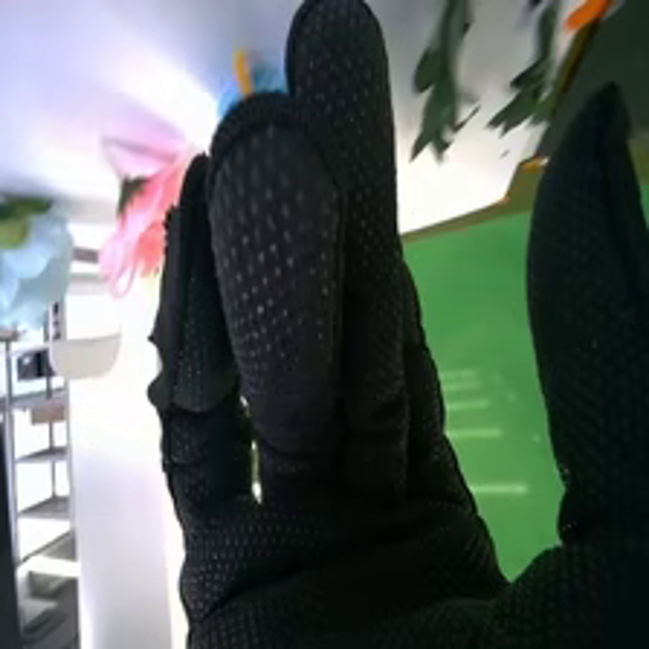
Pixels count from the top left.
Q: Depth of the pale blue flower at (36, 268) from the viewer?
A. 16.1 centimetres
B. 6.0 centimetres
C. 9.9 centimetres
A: A
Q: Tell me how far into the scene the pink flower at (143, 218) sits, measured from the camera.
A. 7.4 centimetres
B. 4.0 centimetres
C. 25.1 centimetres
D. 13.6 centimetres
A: D
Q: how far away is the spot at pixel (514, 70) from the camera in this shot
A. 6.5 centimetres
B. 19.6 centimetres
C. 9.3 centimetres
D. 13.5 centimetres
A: D
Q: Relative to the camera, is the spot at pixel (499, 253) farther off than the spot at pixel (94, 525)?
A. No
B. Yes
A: A
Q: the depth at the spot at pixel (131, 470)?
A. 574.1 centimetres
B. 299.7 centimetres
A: B
